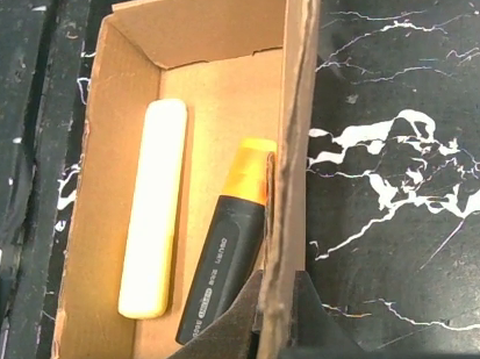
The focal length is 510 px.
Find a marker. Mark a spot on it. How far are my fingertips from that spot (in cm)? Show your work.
Where the fingertips would meet: at (279, 282), depth ~ 14.9 cm
Marker: at (147, 275), depth ~ 24.4 cm
Ahead = object depth - fingertip depth = 24.4 - 14.9 = 9.5 cm
Right of the fingertips ~ -7.0 cm
Down from the fingertips ~ 0.8 cm
Straight-line distance = sqrt(ahead**2 + right**2 + down**2) = sqrt(9.5**2 + (-7.0)**2 + 0.8**2) = 11.8 cm
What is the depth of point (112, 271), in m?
0.24
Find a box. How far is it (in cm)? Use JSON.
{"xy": [201, 45], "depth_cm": 27.1}
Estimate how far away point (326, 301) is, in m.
0.24
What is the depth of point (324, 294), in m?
0.25
